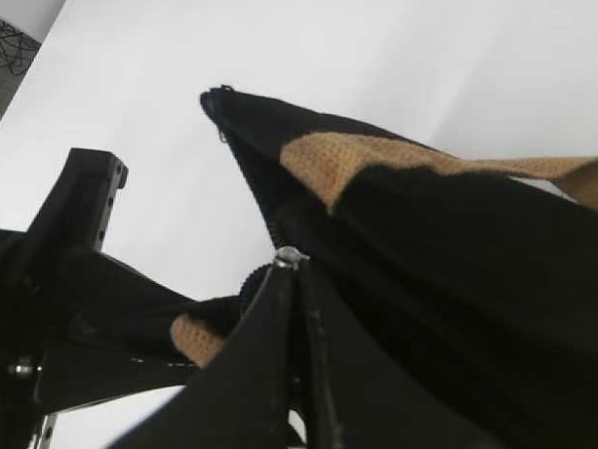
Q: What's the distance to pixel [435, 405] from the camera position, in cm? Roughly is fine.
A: Looks like 7cm.
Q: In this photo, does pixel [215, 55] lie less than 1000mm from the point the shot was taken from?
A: Yep
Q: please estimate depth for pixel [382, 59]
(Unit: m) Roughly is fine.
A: 0.45m, roughly.
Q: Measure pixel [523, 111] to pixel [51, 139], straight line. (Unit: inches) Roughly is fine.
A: Close to 27in.
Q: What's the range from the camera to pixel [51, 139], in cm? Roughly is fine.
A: About 75cm from the camera.
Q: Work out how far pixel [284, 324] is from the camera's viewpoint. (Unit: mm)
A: Looks like 91mm.
